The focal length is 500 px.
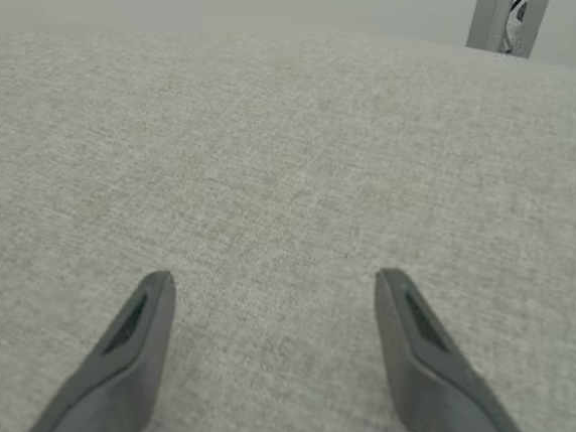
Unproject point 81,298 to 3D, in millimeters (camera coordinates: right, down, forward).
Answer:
(-50, 20, 116)

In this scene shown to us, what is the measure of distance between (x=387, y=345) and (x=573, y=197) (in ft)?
0.305

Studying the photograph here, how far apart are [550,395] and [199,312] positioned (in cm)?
7.6

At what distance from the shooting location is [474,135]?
0.180m

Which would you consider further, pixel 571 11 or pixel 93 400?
pixel 571 11

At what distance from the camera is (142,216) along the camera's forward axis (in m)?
0.139

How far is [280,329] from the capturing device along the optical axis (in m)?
0.110

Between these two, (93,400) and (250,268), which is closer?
(93,400)

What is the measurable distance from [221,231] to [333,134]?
0.207 feet

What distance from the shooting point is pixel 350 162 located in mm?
162

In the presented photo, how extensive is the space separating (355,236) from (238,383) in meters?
0.053

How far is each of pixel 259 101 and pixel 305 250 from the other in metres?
0.086

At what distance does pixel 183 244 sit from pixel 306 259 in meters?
0.033

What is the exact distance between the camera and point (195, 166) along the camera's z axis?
158mm

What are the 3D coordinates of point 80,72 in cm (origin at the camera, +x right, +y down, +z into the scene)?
(-9.1, -6.3, 21.4)

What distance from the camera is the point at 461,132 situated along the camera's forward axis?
181 mm

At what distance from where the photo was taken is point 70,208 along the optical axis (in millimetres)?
141

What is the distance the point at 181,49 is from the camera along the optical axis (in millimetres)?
240

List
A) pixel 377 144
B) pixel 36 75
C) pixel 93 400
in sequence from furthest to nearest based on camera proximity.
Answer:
1. pixel 36 75
2. pixel 377 144
3. pixel 93 400

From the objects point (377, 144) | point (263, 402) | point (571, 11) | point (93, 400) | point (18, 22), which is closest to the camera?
point (93, 400)

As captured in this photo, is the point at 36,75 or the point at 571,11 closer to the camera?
the point at 36,75

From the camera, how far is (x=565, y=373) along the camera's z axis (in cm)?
10.4

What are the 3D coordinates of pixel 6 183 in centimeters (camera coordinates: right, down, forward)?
(-8.7, -1.0, 15.0)
